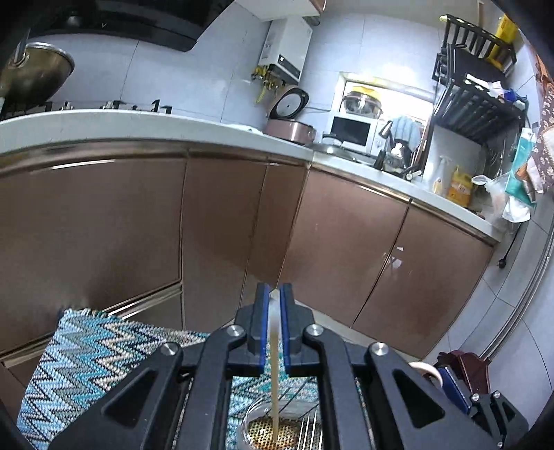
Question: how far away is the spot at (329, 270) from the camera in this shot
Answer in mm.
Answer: approx. 921 millimeters

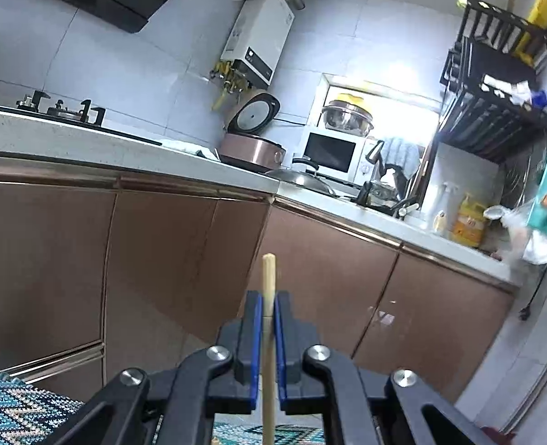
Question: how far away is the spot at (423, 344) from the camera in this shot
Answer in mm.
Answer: approx. 744 millimeters

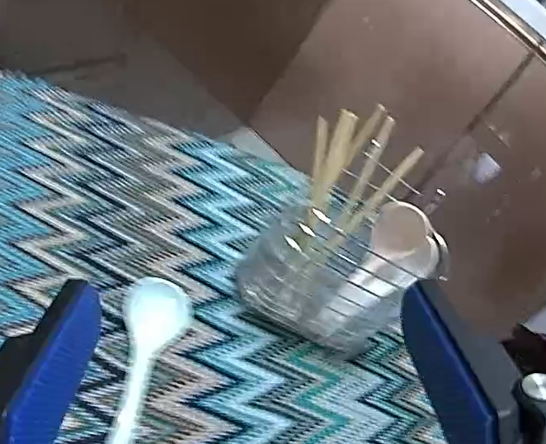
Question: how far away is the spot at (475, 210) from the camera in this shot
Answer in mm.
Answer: approx. 1134 millimeters

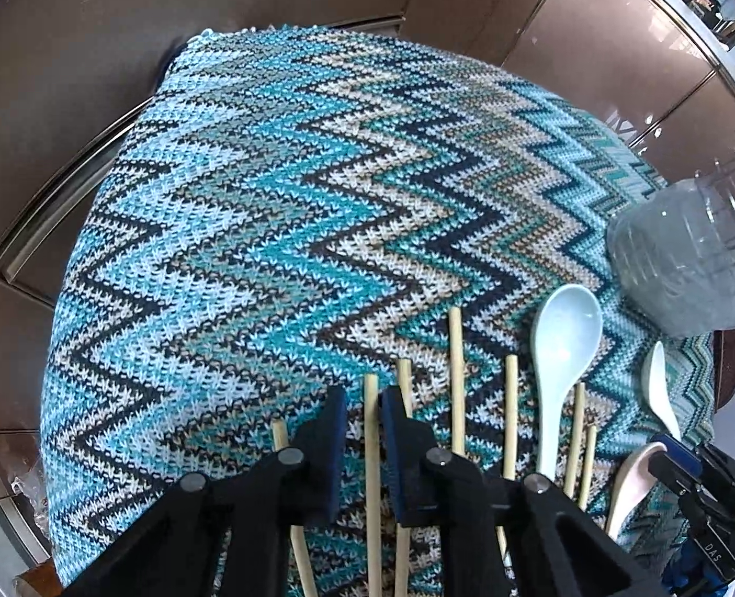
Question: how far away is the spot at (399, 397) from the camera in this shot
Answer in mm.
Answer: approx. 111 millimeters

